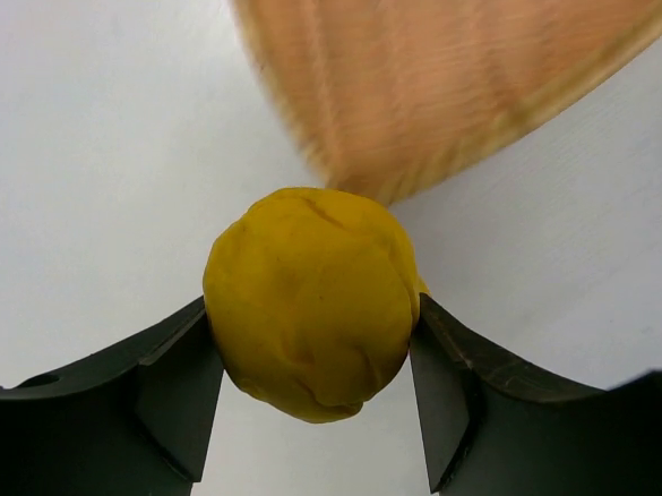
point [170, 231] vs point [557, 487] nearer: point [557, 487]
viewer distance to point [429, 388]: 11.2cm
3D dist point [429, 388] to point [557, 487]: 5.9cm
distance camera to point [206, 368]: 12.2cm
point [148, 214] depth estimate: 28.4cm
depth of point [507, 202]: 25.8cm
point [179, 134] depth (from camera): 26.1cm
